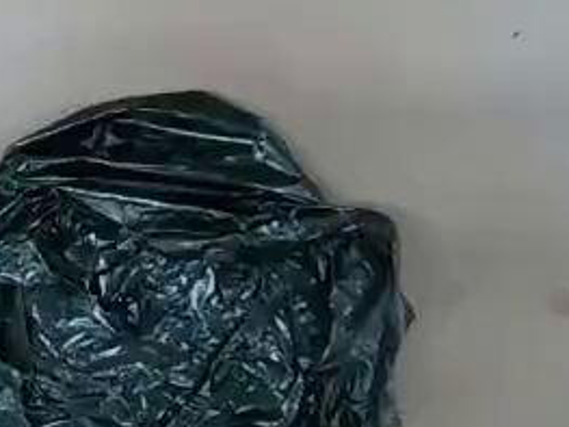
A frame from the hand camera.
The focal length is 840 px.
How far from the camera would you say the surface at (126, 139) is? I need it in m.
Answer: roughly 0.516 m
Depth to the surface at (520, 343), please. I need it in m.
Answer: roughly 0.616 m
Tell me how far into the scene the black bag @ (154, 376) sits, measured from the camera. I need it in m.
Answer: roughly 0.566 m
